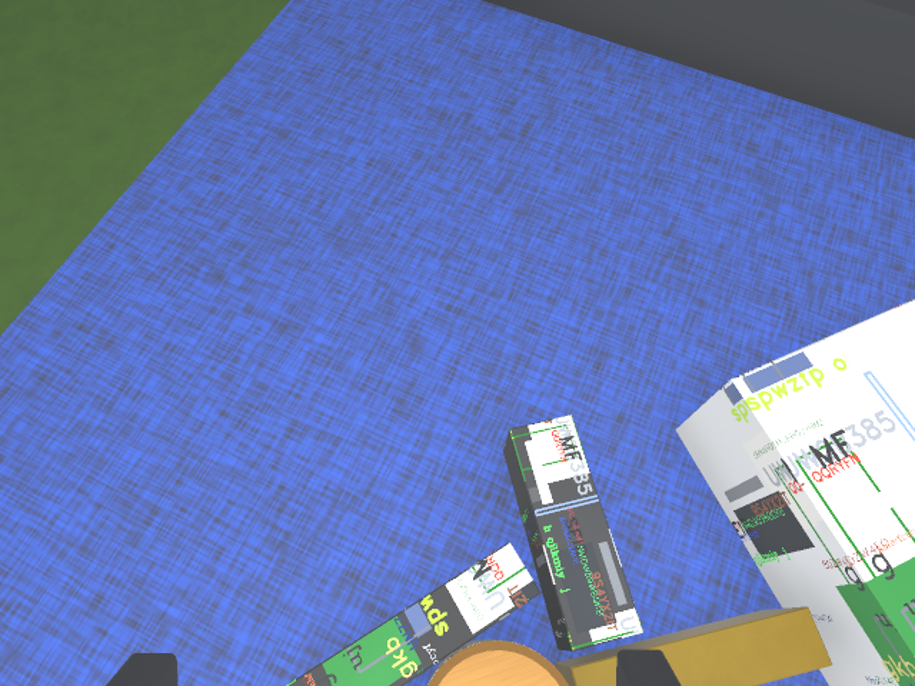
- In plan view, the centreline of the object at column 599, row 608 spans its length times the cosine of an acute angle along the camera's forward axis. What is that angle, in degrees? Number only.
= 15
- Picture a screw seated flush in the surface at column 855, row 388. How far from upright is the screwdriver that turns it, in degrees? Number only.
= 0
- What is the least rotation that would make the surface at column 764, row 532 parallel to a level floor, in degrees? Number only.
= 90
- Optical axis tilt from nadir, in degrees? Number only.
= 25
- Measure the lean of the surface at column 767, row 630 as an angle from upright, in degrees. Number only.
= 90
